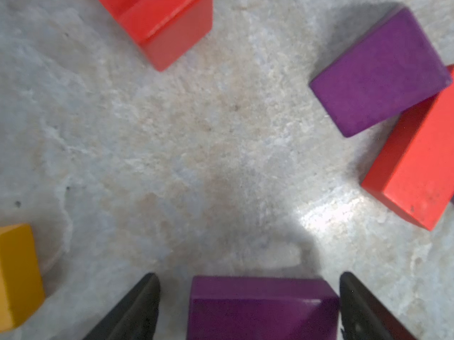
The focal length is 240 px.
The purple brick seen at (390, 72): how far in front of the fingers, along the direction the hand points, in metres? Along where the gripper points, the separation between its tips and the purple brick seen at (390, 72) is 0.026 metres.
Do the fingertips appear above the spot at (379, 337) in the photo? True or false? True.
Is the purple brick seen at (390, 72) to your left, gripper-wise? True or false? false
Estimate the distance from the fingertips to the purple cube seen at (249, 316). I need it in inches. The Euclidean distance from the gripper fingertips to the purple cube seen at (249, 316) is 0.4 inches.
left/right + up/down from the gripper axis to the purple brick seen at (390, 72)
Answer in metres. The sideways and vertical offset from the gripper's axis to the purple brick seen at (390, 72) is 0.050 metres to the right and 0.071 metres up.
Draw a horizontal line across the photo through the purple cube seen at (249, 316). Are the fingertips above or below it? In the photo, the fingertips are above the purple cube seen at (249, 316).
